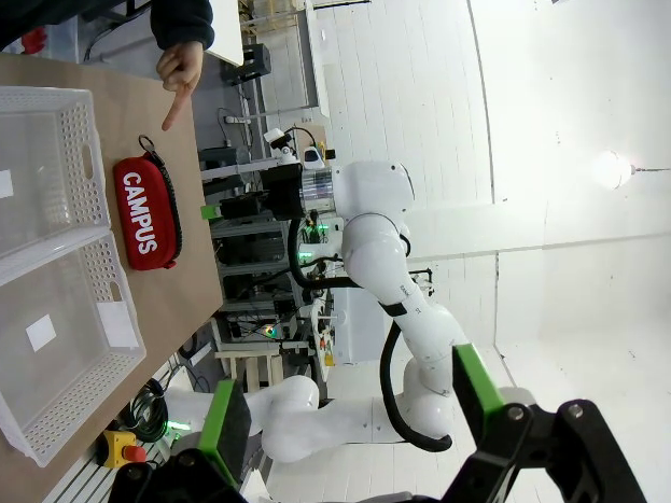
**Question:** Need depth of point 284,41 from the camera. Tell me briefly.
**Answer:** 13.2 feet from the camera.

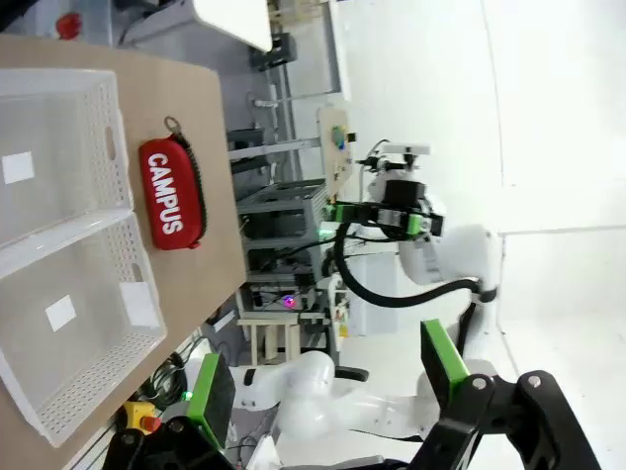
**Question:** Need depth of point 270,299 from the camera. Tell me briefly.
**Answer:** 10.1 feet from the camera.

